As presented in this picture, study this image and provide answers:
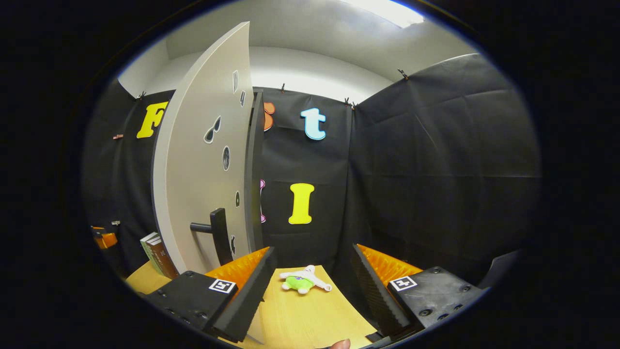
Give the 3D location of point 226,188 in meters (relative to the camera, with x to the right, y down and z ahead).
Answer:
(-0.143, 0.020, 0.236)

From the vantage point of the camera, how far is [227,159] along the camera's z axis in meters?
0.237

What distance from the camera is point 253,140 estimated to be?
39.1 centimetres

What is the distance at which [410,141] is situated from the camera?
23.06 inches

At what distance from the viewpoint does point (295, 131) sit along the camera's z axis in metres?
0.935

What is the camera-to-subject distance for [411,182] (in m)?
0.583

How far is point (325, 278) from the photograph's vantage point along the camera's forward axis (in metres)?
0.654

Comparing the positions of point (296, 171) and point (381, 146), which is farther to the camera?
point (296, 171)

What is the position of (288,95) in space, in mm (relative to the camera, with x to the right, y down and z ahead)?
(-152, -641, 915)

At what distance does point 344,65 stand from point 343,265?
209.2 cm

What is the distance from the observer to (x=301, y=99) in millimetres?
948

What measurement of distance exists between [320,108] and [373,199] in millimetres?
780

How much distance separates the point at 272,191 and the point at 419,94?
995 mm

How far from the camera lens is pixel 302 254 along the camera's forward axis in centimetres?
97.0

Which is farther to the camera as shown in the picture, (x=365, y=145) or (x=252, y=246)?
(x=365, y=145)

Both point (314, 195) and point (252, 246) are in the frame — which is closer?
point (252, 246)

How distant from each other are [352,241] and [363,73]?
1823mm
